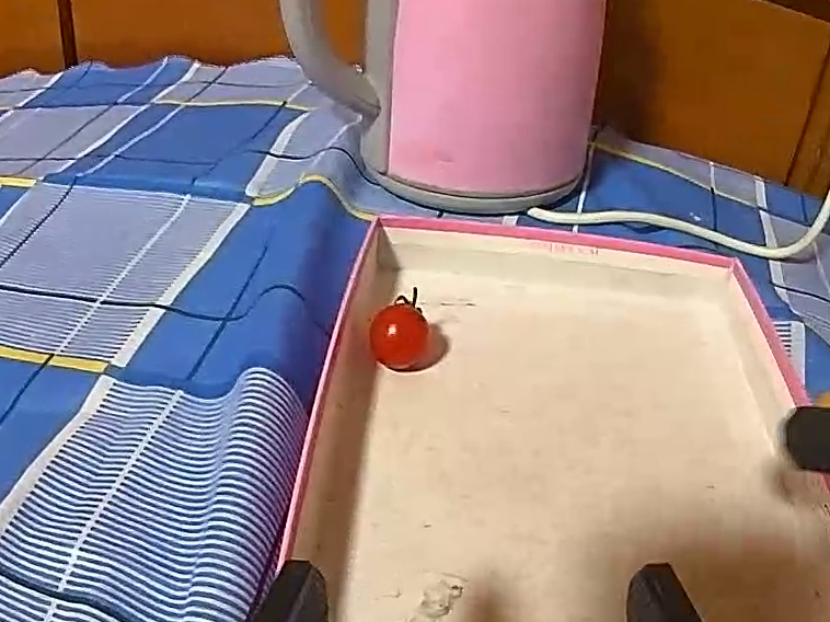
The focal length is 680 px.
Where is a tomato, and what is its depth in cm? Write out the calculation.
Location: (401, 336)
Endpoints: (386, 306), (412, 368)
Apparent size = √((412 - 386)² + (368 - 306)²) = 67 px
Real size ≈ 2.7 cm
Depth = focal length × real size / apparent size = 680 × 2.7 / 67 = 27.4 cm
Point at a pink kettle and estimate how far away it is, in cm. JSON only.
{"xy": [492, 8], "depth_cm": 30.1}
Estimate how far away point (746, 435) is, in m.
0.274
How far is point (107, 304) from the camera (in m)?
0.302
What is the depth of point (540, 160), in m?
0.368
